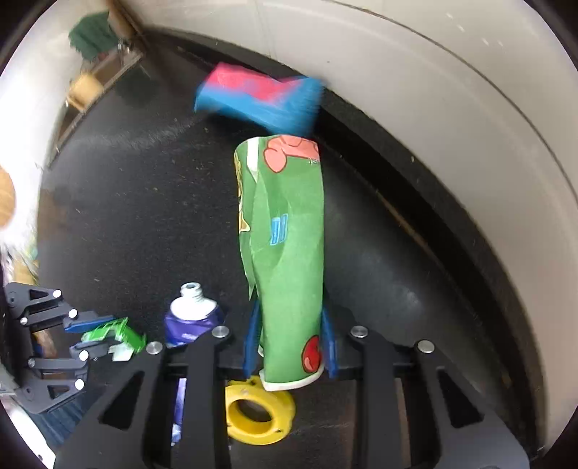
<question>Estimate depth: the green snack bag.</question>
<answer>About 96 mm from the camera.</answer>
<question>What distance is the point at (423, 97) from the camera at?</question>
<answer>Its depth is about 86 mm.</answer>
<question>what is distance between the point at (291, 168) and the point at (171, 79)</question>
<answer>My estimate is 322 mm.</answer>
